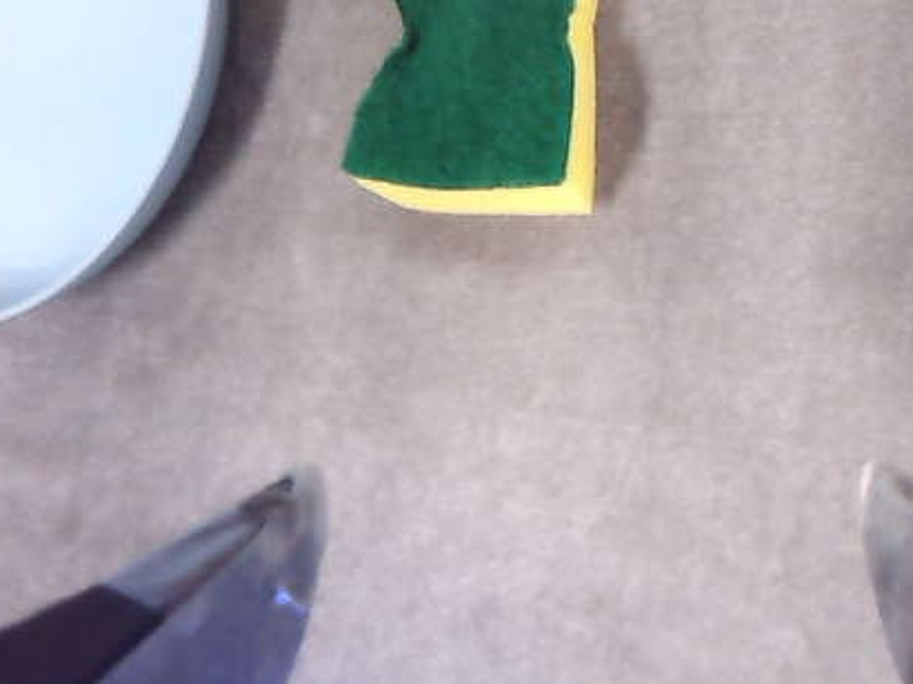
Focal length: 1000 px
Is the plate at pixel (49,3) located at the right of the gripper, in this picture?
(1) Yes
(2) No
2

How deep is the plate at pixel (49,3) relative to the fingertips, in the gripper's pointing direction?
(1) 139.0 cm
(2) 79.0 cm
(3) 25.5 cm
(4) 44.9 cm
3

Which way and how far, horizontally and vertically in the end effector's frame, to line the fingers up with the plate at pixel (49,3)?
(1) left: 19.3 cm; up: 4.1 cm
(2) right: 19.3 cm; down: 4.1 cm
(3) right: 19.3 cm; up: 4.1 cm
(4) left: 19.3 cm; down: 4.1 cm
1

